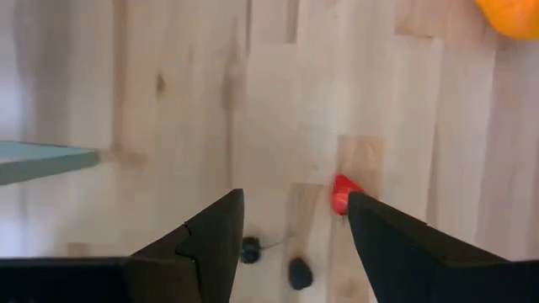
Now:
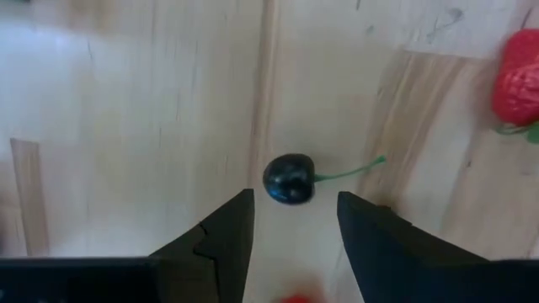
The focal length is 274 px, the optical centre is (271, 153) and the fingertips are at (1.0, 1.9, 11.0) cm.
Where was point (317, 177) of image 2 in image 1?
[261, 247]
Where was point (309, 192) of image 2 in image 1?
[257, 256]
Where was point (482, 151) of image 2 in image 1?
[337, 231]
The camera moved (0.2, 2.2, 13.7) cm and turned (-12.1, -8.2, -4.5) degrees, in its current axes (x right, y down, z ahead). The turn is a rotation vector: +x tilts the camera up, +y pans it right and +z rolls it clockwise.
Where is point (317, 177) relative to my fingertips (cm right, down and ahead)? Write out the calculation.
In image 1: (261, 247)
Lens distortion: small, but the shift is too small to rely on once the turn is undone
Estimated depth ≈ 13.7 cm
Right of the camera = (x - centre x) · depth / focal length = (317 - 271) · 13.7 / 274 = 2.3 cm
Down from the camera = (y - centre y) · depth / focal length = (177 - 153) · 13.7 / 274 = 1.2 cm
Offset = (right, down, depth) - fingertips = (2.3, 1.2, 13.7) - (1.0, 1.9, 11.0) = (1.3, -0.7, 2.7) cm
Between the fingers? no
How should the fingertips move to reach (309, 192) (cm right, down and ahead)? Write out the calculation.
In image 1: (257, 256)
Lens distortion: small, but the shift is too small to rely on once the turn is undone
Estimated depth ≈ 12.2 cm
Right of the camera = (x - centre x) · depth / focal length = (309 - 271) · 12.2 / 274 = 1.7 cm
Down from the camera = (y - centre y) · depth / focal length = (192 - 153) · 12.2 / 274 = 1.7 cm
Offset = (right, down, depth) - fingertips = (1.7, 1.7, 12.2) - (1.0, 1.9, 11.0) = (0.7, -0.2, 1.2) cm
Between the fingers? maybe
